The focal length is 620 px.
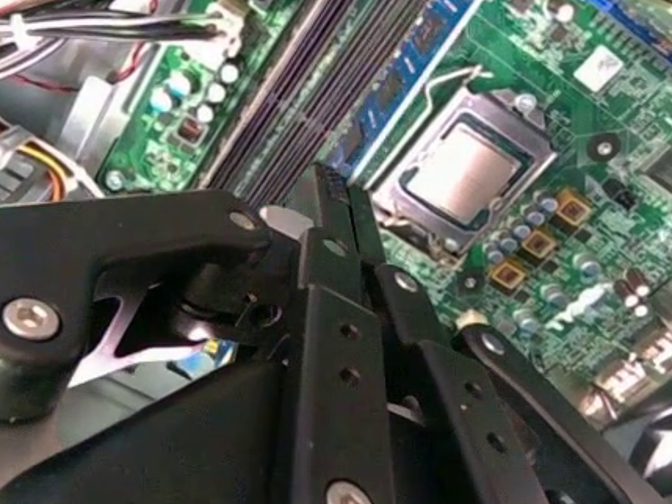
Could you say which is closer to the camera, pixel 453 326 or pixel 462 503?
pixel 462 503

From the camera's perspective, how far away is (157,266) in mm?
98

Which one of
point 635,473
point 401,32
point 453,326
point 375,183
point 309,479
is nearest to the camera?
point 309,479

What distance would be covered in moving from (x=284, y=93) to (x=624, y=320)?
180 millimetres

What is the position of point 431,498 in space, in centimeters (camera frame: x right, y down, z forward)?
(1.2, 3.3, 8.3)

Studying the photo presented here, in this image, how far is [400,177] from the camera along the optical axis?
0.242m

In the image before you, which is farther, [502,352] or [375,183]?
[375,183]

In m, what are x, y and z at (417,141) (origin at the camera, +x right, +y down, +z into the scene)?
(0.030, -0.041, 0.235)

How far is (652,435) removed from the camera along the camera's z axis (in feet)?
0.781

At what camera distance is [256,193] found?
0.809 ft

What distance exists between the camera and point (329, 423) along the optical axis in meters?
0.075

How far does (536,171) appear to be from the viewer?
0.788ft

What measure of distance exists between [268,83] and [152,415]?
164mm

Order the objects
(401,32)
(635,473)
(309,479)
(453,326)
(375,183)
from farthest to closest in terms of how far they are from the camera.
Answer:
(453,326) → (375,183) → (401,32) → (635,473) → (309,479)

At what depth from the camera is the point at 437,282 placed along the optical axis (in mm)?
273

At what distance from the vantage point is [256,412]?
0.266 ft

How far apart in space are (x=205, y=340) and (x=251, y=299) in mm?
11

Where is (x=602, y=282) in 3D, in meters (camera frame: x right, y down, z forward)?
(0.112, 0.013, 0.273)

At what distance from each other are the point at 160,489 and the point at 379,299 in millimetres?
68

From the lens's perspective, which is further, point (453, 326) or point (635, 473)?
point (453, 326)

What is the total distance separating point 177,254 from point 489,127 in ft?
0.526

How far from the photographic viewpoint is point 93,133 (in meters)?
0.242

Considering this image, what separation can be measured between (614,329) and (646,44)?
0.414 ft
